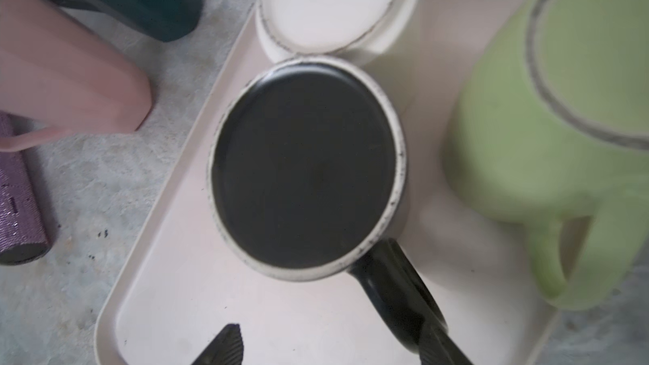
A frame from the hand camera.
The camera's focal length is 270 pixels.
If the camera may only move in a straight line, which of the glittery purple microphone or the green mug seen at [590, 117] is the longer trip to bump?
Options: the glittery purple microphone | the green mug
the glittery purple microphone
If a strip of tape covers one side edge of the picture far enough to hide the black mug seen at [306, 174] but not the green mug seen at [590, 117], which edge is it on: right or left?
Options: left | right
left
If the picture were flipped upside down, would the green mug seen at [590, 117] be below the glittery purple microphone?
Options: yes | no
yes
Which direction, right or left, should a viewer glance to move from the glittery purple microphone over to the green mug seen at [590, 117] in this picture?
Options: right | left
right
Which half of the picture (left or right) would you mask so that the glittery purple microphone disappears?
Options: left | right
left
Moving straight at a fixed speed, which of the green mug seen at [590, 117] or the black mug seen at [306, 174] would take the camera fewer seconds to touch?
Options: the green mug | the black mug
the green mug
